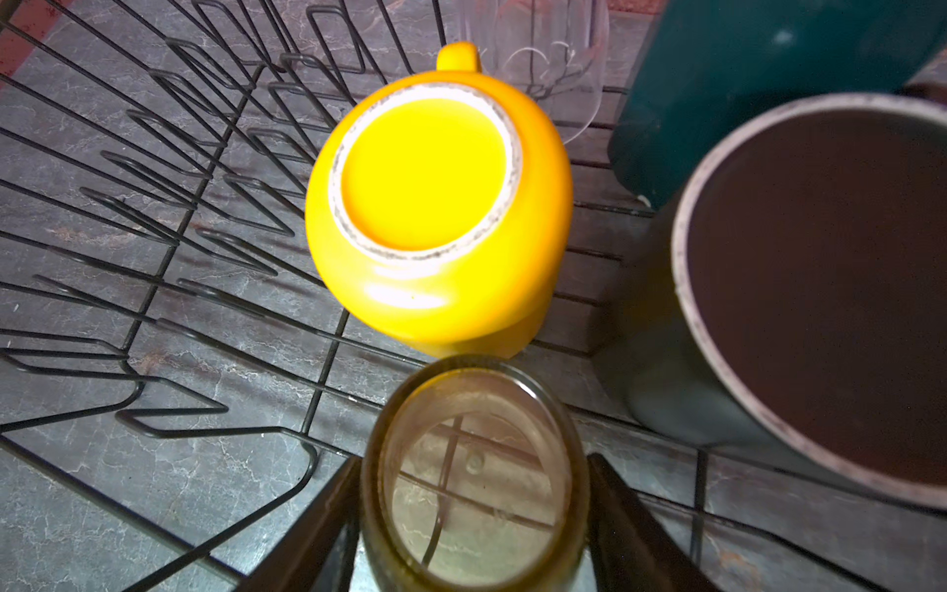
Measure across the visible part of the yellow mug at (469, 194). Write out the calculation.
Actual span: about 7.2 cm
Edges: (355, 316), (545, 114)
Apparent span = sqrt((545 - 355)^2 + (316 - 114)^2) = 277 px
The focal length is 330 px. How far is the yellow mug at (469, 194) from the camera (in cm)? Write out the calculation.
Depth = focal length * actual span / apparent span = 330 * 7.2 / 277 = 8.6 cm
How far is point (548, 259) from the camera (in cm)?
8.5
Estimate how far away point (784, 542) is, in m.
0.149
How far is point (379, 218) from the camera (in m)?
0.087
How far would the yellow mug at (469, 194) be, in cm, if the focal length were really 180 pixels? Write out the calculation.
Depth = focal length * actual span / apparent span = 180 * 7.2 / 277 = 4.7 cm
